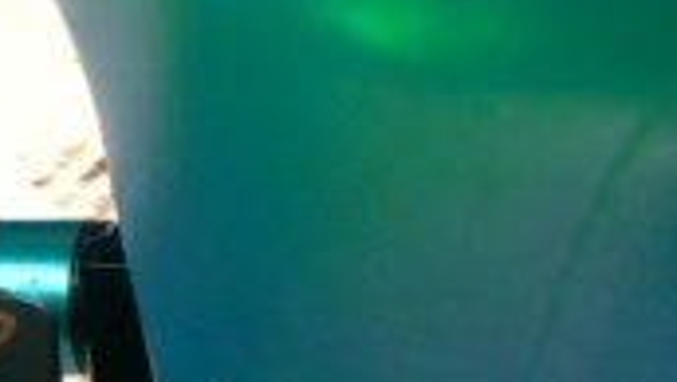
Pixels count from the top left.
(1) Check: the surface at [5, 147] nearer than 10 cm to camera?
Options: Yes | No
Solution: No
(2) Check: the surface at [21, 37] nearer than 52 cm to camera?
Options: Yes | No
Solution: Yes
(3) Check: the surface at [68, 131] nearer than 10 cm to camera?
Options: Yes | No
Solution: No
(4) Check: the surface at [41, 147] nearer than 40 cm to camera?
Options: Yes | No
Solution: Yes
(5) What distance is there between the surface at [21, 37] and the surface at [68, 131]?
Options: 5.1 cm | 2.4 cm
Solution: 5.1 cm
